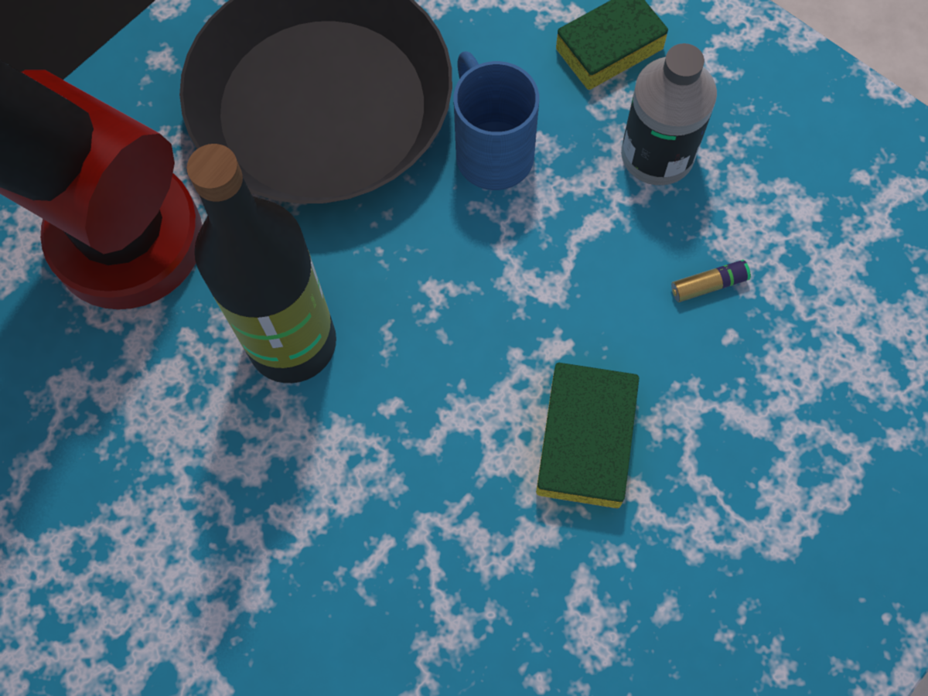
As far as I can tell, the bottle at (260, 272) is 76 cm from the camera.
The actual distance between the bottle at (260, 272) and the pan at (317, 93) is close to 33 cm.
The direct distance between the spot at pixel (841, 339) and the battery at (711, 281) works out to 12 cm.
The camera is separated from the pan at (317, 93) by 104 cm.
